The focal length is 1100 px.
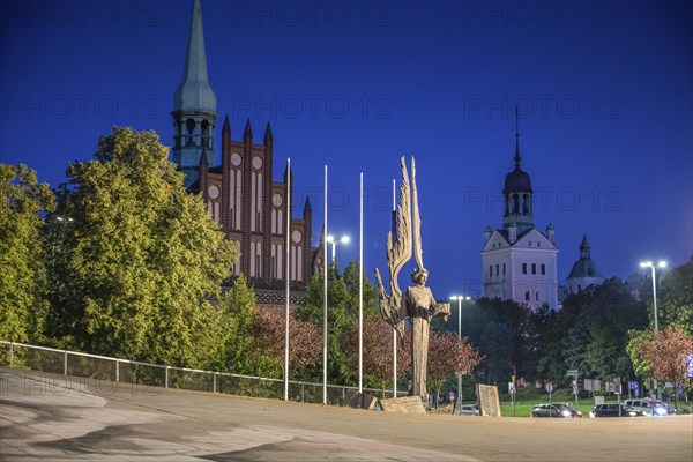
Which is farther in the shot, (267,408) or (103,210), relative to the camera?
(103,210)

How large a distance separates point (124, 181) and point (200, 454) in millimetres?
29221

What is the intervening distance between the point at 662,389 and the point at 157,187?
4740cm

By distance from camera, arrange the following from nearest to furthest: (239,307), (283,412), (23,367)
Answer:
1. (283,412)
2. (23,367)
3. (239,307)

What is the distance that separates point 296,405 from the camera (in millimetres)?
29125

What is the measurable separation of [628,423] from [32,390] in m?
14.2

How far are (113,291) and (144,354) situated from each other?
284 cm

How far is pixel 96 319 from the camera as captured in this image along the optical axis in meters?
41.7

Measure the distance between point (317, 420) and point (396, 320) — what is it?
8205 millimetres

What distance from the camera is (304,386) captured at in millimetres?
42781

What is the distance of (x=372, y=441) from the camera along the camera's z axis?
1873cm

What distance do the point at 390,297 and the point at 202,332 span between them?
1551 cm

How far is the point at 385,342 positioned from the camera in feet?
234

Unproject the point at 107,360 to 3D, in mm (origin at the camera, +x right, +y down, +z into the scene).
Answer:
(-7243, 3946, 33469)

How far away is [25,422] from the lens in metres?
19.2

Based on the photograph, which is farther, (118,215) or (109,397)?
(118,215)

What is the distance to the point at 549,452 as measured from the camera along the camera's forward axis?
17.5 meters

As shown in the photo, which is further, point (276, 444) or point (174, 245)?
point (174, 245)

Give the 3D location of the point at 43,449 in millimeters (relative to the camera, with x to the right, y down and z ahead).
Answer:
(-4266, 3080, 15508)

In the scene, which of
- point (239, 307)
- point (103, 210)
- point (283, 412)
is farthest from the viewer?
point (239, 307)

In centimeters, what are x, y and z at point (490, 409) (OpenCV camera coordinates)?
(427, 530, 3272)

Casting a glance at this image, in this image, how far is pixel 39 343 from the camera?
1651 inches

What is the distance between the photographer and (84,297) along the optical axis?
4225cm
